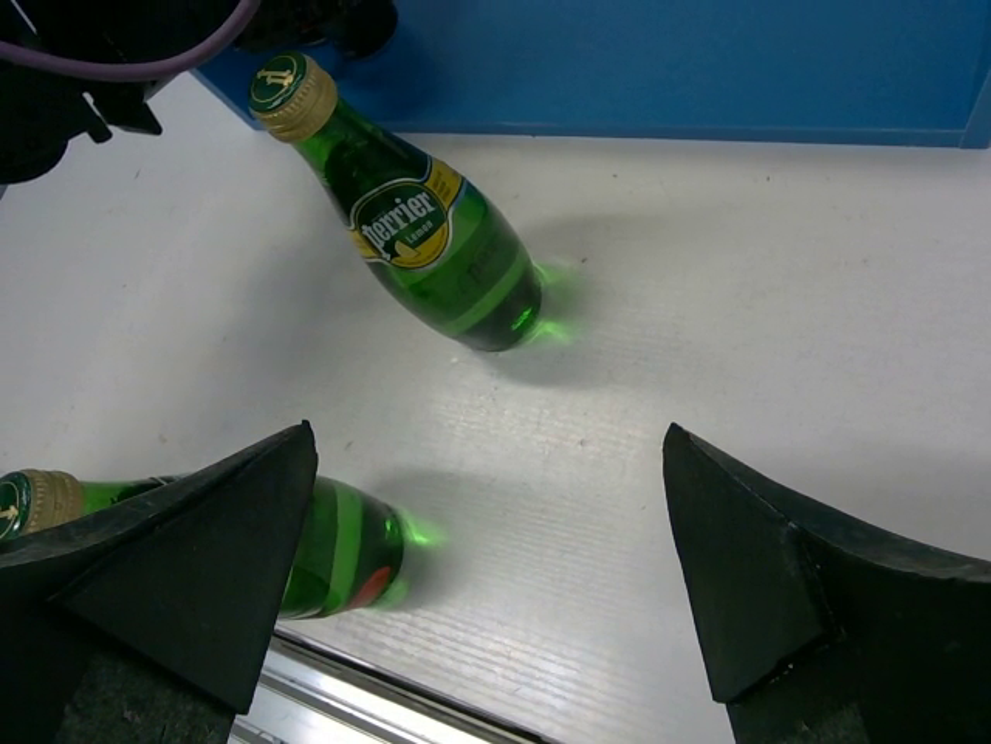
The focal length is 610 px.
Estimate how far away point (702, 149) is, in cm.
34.3
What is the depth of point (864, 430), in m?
0.27
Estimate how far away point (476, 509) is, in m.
0.33
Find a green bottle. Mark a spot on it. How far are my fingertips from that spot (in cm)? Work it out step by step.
Where the fingertips would meet: at (486, 444), depth ≈ 14.9 cm
Green bottle: at (435, 241), depth ≈ 25.6 cm
Forward = object depth − fingertip depth = 25.6 − 14.9 = 10.7 cm
Right of the fingertips ≈ -2.5 cm
Down from the fingertips ≈ -7.2 cm
Straight-line distance = √(forward² + right² + down²) = √(10.7² + (-2.5)² + (-7.2)²) = 13.1 cm
